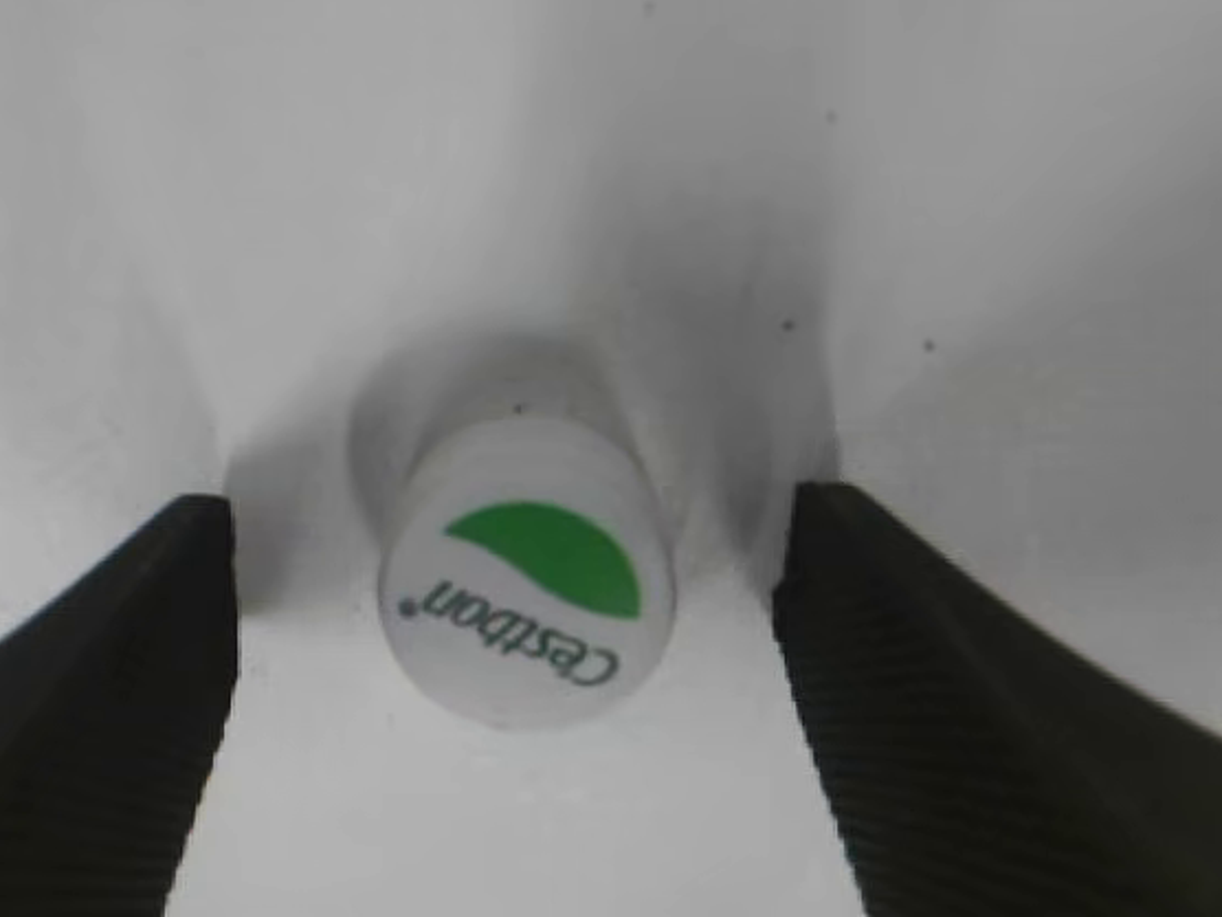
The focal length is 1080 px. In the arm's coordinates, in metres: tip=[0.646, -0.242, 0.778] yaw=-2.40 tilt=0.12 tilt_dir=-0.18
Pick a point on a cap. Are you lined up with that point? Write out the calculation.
Cap: pixel (519, 570)
Spot straight below the gripper: (518, 575)
Gap right in the image ≈ 0.001 m
Gap up in the image ≈ 0.014 m
Image right, in the arm's axes = (cos(yaw), sin(yaw)) = (cos(-2.40), sin(-2.40)) = (-0.737, -0.675)
Image up, in the arm's axes = (-sin(yaw), cos(yaw)) = (0.675, -0.737)
Move = gap right · image right + gap up · image up = 0.001 · (-0.737, -0.675) + 0.014 · (0.675, -0.737) = (0.009, -0.011) m
Goal = tip + move = (0.646, -0.242) + (0.009, -0.011) = (0.655, -0.253) m
Length of the move = √(0.009² + (-0.011)²) = 0.014 m
Lined up (within 0.02 m)? 0.014 < 0.02, so yes
